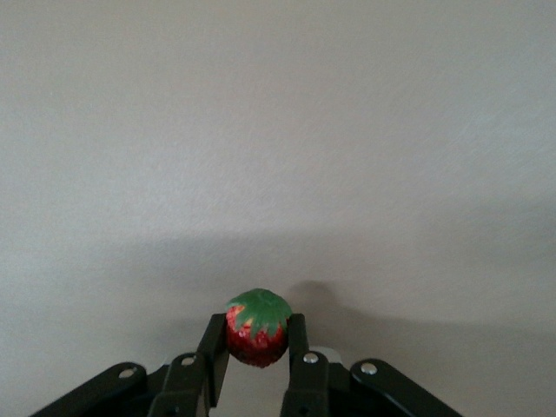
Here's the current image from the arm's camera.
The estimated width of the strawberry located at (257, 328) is 0.026 metres.
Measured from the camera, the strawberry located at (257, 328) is 0.137 metres away.
